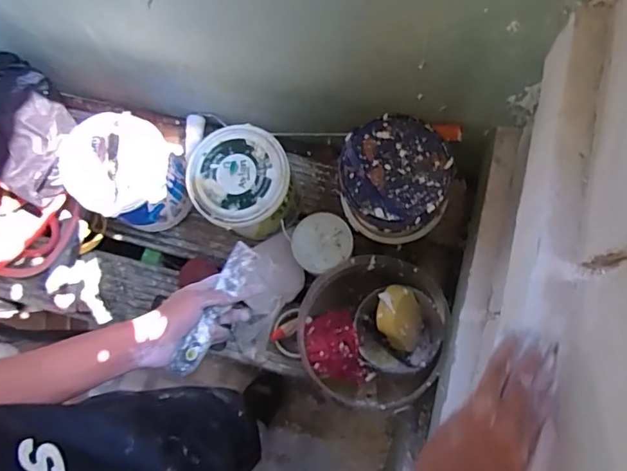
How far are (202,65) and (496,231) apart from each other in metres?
0.566

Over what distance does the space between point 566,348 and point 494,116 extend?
1.490ft

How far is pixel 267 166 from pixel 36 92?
1.533ft

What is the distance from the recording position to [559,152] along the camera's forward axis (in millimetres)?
504

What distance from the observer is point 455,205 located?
1029mm

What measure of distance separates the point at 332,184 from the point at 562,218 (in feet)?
2.085

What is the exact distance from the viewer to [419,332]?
3.024 feet

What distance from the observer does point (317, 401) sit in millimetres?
1509

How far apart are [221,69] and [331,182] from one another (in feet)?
1.088

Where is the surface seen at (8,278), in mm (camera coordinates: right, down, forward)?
(-620, 88, 1053)

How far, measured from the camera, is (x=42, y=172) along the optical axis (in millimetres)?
947

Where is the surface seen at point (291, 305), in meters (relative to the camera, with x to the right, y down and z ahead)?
(-0.044, 0.141, 1.010)

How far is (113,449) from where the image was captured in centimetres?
45.8

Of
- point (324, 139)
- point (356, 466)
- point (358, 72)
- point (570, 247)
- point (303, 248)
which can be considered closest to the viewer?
point (570, 247)

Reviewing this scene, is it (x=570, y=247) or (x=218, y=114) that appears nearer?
(x=570, y=247)

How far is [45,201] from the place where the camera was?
3.263ft

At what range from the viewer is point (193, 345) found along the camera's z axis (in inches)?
22.79

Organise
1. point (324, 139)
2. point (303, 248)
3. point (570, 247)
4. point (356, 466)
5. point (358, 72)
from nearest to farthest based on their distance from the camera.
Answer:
point (570, 247)
point (358, 72)
point (303, 248)
point (324, 139)
point (356, 466)

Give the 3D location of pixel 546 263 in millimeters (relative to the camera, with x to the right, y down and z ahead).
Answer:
(224, 27, 473)

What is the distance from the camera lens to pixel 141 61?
91.4cm

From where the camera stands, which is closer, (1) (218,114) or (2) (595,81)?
(2) (595,81)

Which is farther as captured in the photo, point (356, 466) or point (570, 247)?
point (356, 466)

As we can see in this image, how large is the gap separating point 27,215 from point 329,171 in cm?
65.0
